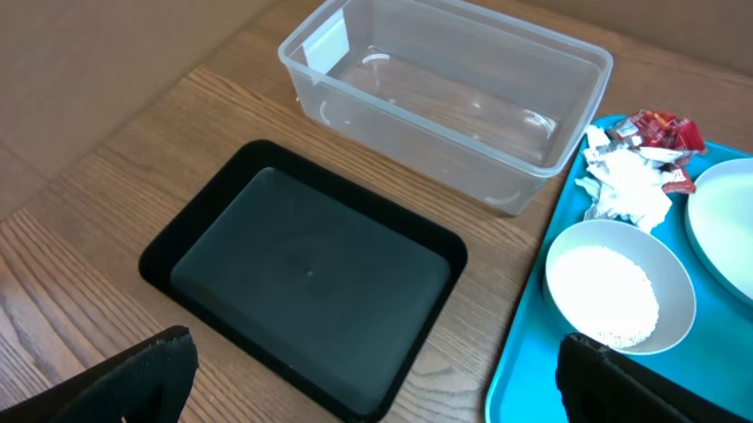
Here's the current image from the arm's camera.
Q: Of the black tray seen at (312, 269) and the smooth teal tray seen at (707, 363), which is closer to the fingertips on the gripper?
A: The black tray
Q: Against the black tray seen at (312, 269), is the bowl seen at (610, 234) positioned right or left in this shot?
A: Right
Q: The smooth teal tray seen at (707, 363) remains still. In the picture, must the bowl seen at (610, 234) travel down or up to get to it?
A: Down
